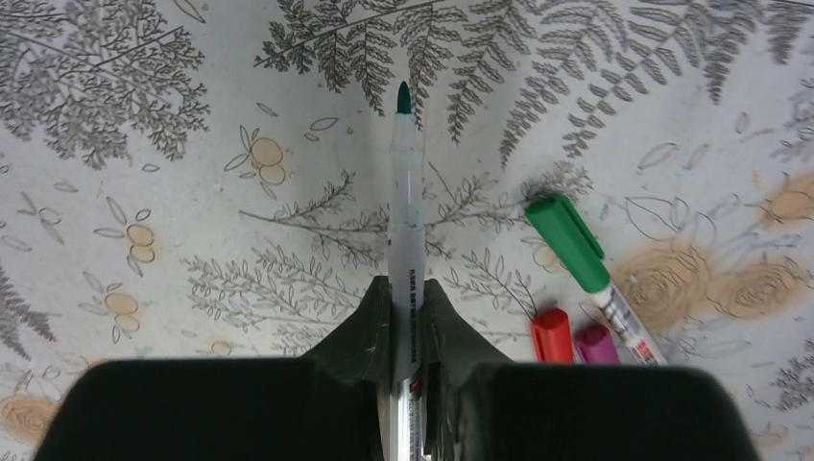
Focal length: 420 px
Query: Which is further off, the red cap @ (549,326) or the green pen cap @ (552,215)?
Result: the red cap
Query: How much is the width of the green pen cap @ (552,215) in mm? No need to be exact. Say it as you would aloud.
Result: fifteen millimetres
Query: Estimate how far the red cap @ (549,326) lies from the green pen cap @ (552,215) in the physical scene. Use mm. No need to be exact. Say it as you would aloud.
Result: forty-nine millimetres
